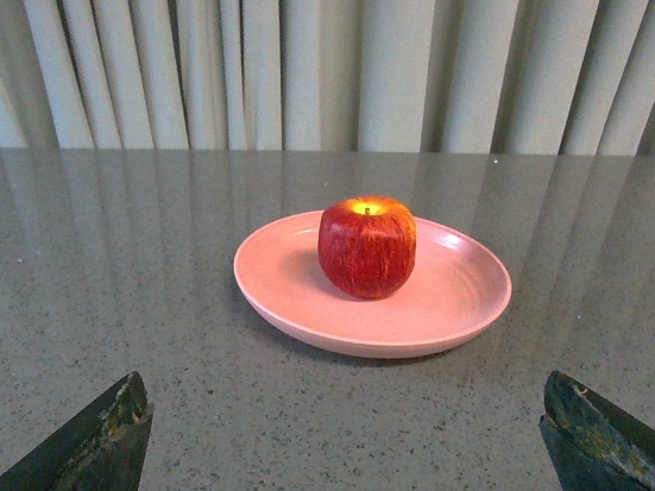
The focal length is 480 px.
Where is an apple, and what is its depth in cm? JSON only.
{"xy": [366, 247], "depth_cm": 30.8}
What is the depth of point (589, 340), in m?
0.314
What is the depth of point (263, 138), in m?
0.712
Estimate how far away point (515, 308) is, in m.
0.347
